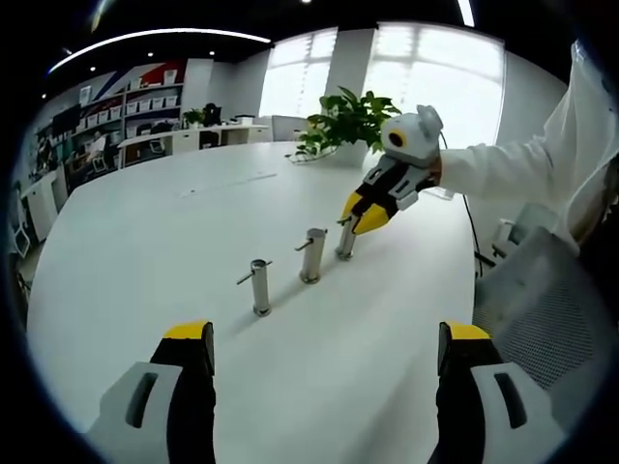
Estimate the real-world distance between the spot at (287, 367) and the spot at (168, 263).
Answer: around 204 mm
How far away from the viewer does the spot at (287, 367) sit?
Answer: around 148 mm
With the spot at (388, 246) as zero, what's the depth of the spot at (267, 150)?
Answer: around 598 mm
Give the depth of the spot at (308, 75) relative to the camera.
Answer: around 2672 mm
depth check: the spot at (243, 350) vs the spot at (168, 263), which is farther
Answer: the spot at (168, 263)
What's the range from the camera to the spot at (304, 313)?
Answer: around 203 mm
